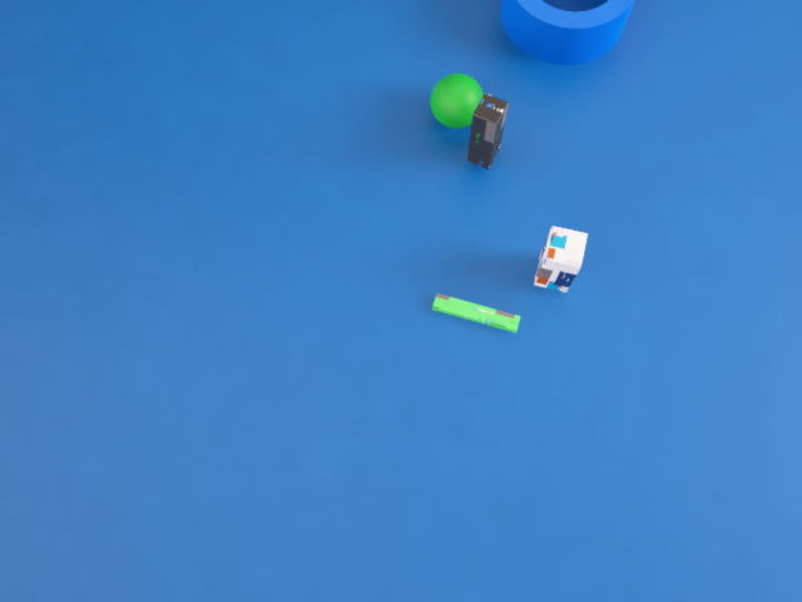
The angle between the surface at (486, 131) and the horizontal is 90°.
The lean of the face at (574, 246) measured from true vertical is 90°.
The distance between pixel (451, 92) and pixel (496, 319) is 18cm.
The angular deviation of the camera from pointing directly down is 18°.
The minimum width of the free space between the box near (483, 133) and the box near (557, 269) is 8cm.
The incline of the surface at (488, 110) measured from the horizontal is 1°.
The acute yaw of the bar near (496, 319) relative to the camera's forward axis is 68°.
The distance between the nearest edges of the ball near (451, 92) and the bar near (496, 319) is 14cm.
